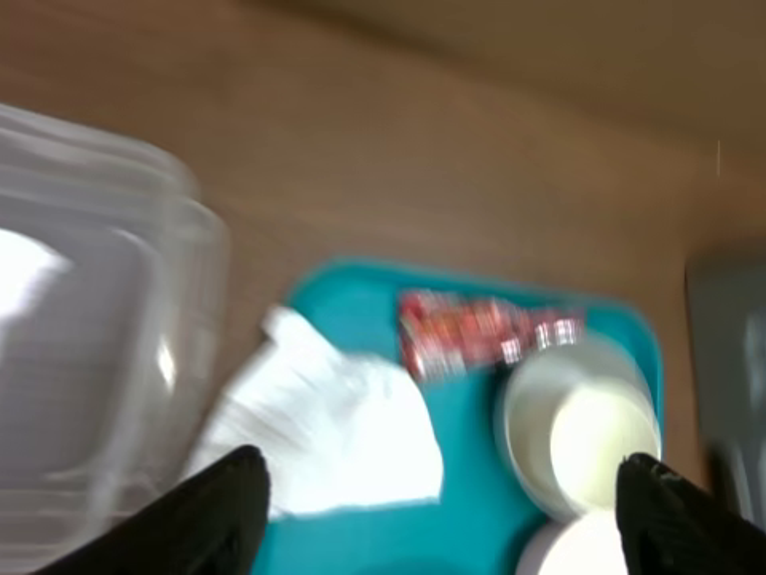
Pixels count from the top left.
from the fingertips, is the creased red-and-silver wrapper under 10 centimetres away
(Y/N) N
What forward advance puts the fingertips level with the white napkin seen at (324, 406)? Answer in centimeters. around 18.3 centimetres
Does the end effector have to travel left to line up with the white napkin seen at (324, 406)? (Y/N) Y
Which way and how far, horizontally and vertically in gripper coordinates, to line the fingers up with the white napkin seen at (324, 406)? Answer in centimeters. 7.4 centimetres to the left; 13.2 centimetres down
